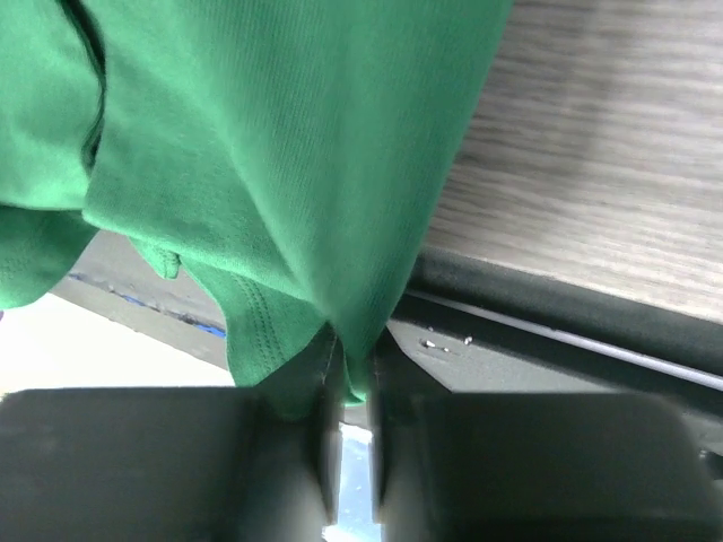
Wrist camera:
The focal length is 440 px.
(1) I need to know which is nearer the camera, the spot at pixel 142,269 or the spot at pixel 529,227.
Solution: The spot at pixel 529,227
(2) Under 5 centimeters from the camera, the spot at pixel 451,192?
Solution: No
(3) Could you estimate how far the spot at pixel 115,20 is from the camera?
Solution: Around 11.1 centimeters
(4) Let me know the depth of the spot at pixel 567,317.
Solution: Around 14.3 centimeters
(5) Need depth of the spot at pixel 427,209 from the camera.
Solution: Around 10.1 centimeters
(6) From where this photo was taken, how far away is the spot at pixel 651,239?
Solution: Around 9.7 centimeters
